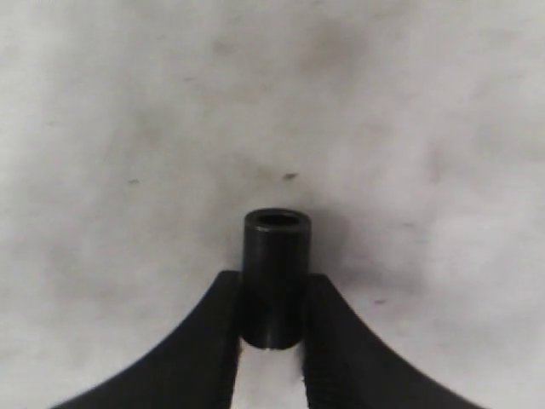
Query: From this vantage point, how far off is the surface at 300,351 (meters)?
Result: Somewhere near 0.132 m.
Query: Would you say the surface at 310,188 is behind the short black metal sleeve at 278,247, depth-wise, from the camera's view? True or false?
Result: true
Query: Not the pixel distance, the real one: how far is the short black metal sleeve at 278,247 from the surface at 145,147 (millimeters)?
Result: Just about 51 mm.
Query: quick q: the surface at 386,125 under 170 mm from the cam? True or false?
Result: true
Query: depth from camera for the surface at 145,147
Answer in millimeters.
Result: 122 mm, roughly.
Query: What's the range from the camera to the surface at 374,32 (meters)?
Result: I'd estimate 0.119 m.
